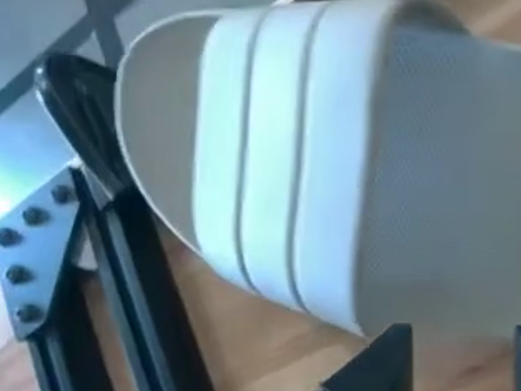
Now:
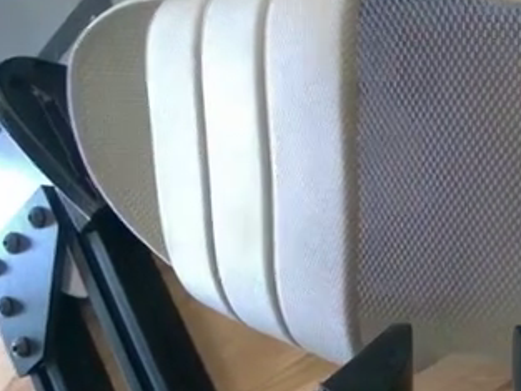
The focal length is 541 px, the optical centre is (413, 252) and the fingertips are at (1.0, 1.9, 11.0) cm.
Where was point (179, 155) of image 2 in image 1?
[221, 145]
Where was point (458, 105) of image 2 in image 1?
[456, 127]
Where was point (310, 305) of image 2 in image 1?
[321, 278]
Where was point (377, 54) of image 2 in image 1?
[396, 80]
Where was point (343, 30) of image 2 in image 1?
[374, 58]
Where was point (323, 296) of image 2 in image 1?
[333, 272]
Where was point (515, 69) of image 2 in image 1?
[503, 102]
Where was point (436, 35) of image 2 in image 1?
[449, 69]
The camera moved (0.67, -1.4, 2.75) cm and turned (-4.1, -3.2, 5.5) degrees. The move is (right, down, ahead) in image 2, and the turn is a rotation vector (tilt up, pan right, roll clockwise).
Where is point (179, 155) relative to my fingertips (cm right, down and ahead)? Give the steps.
Same point in image 1: (221, 145)
Lens distortion: small
With the camera's turn undone = (221, 145) rotated by (4.1, 3.2, -5.5) degrees = (241, 124)
Disparity in x = 241 - 179 = 62 px
Pixels from centre = 241 - 413 = -172 px
Depth = (focal length × move right - pixels from centre × move ahead) / disparity = (541 × 0.67 - (-172) × 2.75) / 62 = (362.47 - (-473)) / 62 = 835.47 / 62 = 13.5 cm
Right of the camera = (x - centre x) × depth / focal length = (179 - 413) × 13.5 / 541 = -5.8 cm
Down from the camera = (y - centre y) × depth / focal length = (155 - 252) × 13.5 / 541 = -2.4 cm
From the fingertips = (right, down, depth) - fingertips = (-5.8, -2.4, 13.5) - (1.0, 1.9, 11.0) = (-6.8, -4.3, 2.5) cm
Between the fingers? no
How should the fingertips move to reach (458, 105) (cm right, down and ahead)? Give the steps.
Same point in image 1: (456, 127)
Lens distortion: small
With the camera's turn undone = (456, 127) rotated by (4.1, 3.2, -5.5) degrees = (473, 80)
Disparity in y = 80 - 105 = -25 px
Pixels from centre = 80 - 252 = -172 px
Depth = (focal length × move down - pixels from centre × move ahead) / disparity = (541 × (-1.4) - (-172) × 2.75) / (-25) = (-757.4 - (-473)) / (-25) = -284.4 / (-25) = 11.4 cm
Right of the camera = (x - centre x) × depth / focal length = (458 - 413) × 11.4 / 541 = 0.9 cm
Down from the camera = (y - centre y) × depth / focal length = (105 - 252) × 11.4 / 541 = -3.1 cm
From the fingertips = (right, down, depth) - fingertips = (0.9, -3.1, 11.4) - (1.0, 1.9, 11.0) = (-0.1, -5.0, 0.4) cm
Between the fingers? no
